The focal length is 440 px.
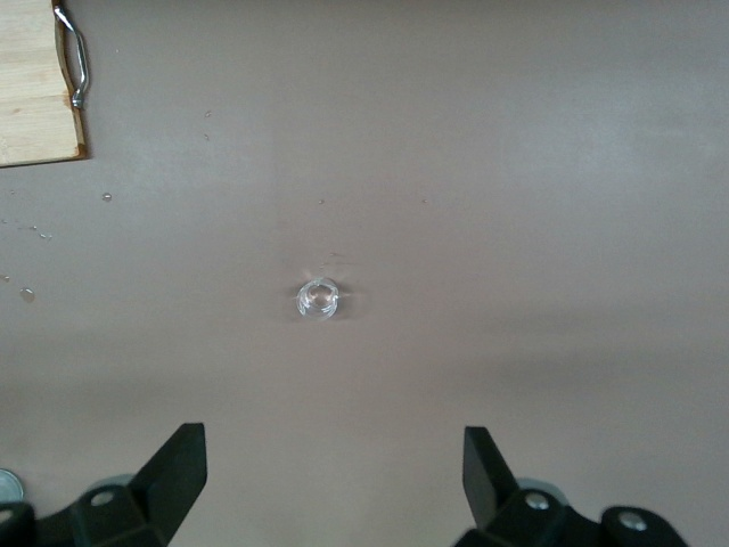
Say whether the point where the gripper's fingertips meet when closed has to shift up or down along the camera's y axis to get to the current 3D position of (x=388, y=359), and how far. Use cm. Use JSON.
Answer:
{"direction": "down", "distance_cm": 5.5}

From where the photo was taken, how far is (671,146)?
56.4 centimetres

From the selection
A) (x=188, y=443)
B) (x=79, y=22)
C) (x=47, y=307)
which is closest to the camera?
(x=188, y=443)

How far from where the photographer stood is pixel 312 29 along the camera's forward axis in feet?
1.78

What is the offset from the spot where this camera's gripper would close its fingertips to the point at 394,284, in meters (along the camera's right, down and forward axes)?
(0.047, -0.048, 0.424)

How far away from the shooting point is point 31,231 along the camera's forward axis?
57.6cm

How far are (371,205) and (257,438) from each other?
36.0cm

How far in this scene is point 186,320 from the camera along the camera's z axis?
59.4 cm

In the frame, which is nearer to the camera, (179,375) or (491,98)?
(491,98)

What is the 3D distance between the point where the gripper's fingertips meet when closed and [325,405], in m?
0.47

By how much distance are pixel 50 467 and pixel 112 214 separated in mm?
376

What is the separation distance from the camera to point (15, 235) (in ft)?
1.89

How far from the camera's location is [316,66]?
0.55 m

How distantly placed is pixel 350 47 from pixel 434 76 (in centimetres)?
11.1

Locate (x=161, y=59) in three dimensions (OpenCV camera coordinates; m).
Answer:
(-0.258, -0.270, 0.547)

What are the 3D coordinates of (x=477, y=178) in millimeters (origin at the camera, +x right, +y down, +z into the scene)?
(143, -125, 569)

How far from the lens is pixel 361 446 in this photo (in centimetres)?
62.0

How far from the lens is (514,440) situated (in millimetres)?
619

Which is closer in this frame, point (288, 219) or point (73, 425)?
point (288, 219)

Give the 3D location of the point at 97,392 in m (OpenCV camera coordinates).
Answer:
(-0.376, 0.163, 0.608)

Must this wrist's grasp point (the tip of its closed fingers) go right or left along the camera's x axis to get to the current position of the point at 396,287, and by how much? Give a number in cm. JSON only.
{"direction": "right", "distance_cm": 5.0}

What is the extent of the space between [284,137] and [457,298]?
30.8 centimetres

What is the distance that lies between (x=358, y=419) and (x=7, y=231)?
0.53 metres

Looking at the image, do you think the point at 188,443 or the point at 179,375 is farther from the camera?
the point at 179,375

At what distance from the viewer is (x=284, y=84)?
55.2 cm

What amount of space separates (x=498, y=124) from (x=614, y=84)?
15.5 centimetres

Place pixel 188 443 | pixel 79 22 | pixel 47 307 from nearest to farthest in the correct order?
pixel 188 443
pixel 79 22
pixel 47 307
